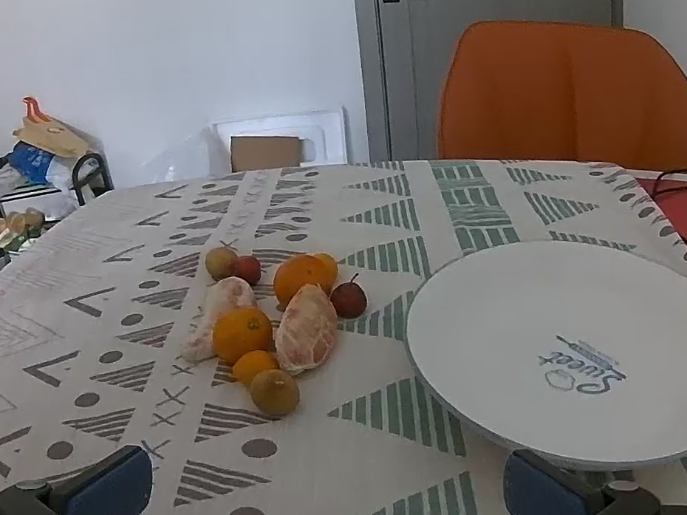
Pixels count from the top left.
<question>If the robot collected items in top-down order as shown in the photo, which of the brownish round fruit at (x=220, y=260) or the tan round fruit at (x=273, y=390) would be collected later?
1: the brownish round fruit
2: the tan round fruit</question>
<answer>2</answer>
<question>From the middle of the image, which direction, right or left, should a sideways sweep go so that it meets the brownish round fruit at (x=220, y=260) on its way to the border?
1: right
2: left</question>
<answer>2</answer>
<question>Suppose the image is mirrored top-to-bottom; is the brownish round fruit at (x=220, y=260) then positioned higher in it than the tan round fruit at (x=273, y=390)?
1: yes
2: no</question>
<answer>2</answer>
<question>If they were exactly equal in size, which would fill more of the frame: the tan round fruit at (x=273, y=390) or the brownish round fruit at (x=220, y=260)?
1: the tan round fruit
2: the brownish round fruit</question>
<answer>1</answer>
